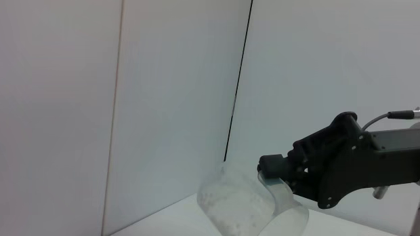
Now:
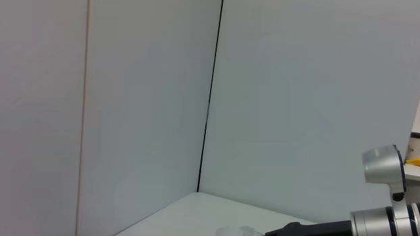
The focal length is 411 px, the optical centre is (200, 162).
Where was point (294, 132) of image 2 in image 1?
[322, 127]
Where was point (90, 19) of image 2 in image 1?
[128, 7]
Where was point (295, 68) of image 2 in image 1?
[326, 63]
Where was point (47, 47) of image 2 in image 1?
[87, 33]
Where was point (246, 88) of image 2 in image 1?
[275, 81]
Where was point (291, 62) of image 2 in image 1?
[323, 57]
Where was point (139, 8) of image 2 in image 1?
out of view
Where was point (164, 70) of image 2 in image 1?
[196, 60]
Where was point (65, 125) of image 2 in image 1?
[100, 109]
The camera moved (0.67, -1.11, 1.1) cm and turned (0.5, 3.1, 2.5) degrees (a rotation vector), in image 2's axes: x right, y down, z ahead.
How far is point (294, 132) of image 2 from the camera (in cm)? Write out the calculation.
Same point in image 1: (322, 127)
Lens distortion: small
Corrected for the turn = (322, 127) rotated by (-0.5, -3.1, -2.5) degrees = (297, 126)
Shift in y = 126 - 132 = -6 px, too small to triangulate
Depth by eye ≈ 83.2 cm
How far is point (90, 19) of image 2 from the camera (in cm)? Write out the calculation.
Same point in image 1: (128, 7)
Lens distortion: small
Corrected for the turn = (128, 7) rotated by (-0.5, -3.1, -2.5) degrees = (98, 13)
Shift in x = 98 - 90 = 8 px, too small to triangulate
Depth by eye ≈ 51.2 cm
